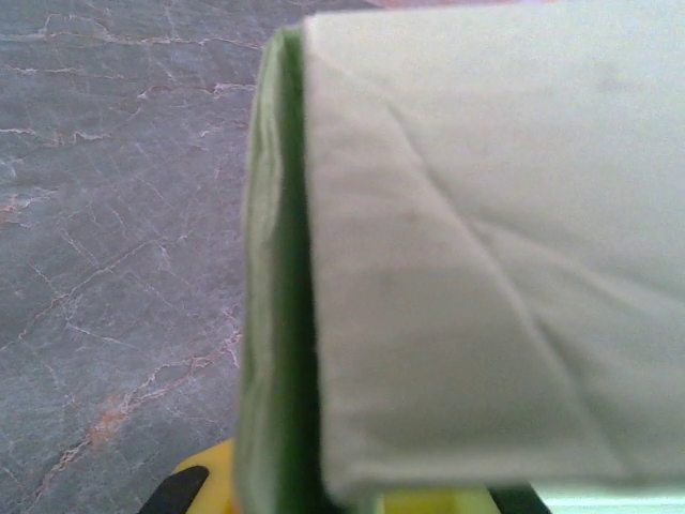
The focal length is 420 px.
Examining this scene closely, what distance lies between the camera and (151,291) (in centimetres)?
20.2

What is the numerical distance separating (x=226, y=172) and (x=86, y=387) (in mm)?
137

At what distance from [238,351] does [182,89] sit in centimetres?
16.5

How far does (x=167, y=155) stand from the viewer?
9.26 inches

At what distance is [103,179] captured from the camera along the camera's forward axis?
0.210 metres

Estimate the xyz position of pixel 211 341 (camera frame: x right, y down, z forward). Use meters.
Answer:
(-0.063, 0.041, 0.209)

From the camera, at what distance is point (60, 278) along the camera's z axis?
18.3 centimetres

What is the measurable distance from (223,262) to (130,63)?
13.2 centimetres

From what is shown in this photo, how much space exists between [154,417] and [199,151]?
148 mm

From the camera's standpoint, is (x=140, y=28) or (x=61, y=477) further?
(x=140, y=28)

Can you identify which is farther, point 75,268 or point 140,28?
point 140,28

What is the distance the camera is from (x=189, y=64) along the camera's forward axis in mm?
270

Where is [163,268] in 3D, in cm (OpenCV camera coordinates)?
(-8.7, 0.5, 21.0)

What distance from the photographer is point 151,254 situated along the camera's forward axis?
8.24 inches

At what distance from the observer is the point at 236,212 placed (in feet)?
0.808

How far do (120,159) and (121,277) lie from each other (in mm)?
66

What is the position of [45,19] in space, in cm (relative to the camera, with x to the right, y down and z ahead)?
(-15.8, -12.9, 22.7)

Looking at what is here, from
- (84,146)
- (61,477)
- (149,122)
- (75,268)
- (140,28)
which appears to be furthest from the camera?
(140,28)

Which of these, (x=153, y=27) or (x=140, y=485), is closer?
(x=140, y=485)

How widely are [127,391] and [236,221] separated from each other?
106 millimetres

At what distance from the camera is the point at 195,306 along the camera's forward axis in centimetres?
21.1

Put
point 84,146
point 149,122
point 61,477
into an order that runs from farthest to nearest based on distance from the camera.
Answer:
1. point 149,122
2. point 84,146
3. point 61,477

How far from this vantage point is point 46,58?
0.218 meters
